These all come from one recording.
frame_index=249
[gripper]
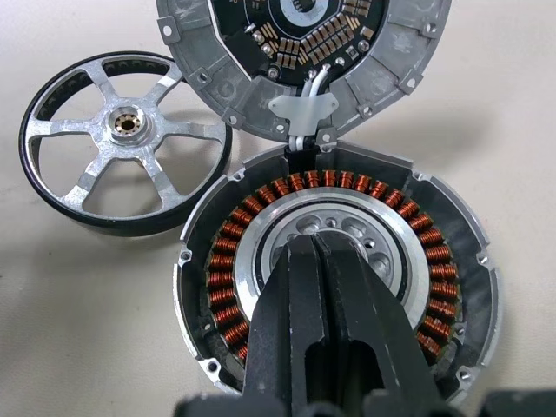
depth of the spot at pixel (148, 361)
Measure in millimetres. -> 121
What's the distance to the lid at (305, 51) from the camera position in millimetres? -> 117
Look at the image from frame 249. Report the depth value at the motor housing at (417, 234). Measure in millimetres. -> 112
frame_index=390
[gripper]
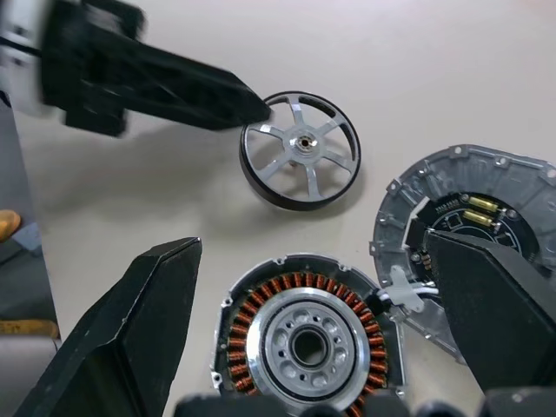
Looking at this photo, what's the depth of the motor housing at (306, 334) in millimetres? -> 169
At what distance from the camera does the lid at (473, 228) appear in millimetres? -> 135
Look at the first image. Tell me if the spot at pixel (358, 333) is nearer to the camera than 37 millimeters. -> no
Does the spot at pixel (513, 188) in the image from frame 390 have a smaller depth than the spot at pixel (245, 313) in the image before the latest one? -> no
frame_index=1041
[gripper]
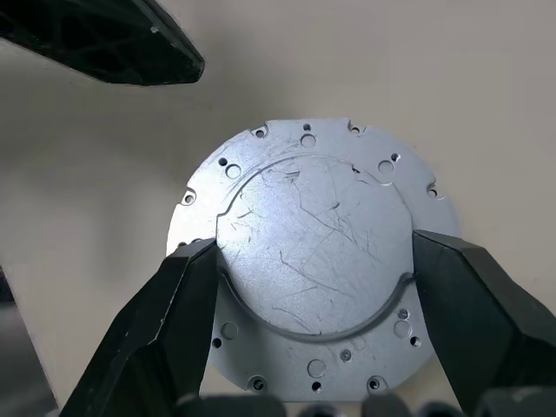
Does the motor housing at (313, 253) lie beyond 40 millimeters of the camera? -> yes
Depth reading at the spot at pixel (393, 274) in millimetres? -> 93
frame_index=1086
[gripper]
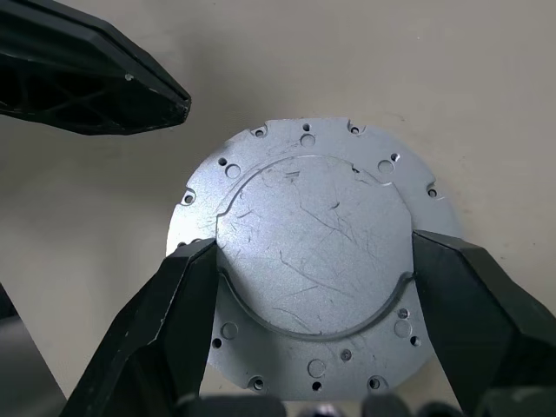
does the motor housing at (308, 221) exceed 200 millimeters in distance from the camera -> no
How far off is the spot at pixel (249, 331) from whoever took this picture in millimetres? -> 93
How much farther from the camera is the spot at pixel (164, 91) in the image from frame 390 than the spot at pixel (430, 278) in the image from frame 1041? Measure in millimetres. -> 79
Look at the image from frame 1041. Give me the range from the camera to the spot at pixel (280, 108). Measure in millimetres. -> 148
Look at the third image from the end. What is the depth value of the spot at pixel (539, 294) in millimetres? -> 65
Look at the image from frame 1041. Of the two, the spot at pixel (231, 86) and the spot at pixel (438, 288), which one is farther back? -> spot at pixel (231, 86)
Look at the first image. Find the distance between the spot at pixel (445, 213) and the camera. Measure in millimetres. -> 116
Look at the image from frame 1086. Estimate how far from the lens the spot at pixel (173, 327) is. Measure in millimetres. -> 63
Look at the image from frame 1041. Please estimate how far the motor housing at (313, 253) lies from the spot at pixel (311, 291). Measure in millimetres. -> 10
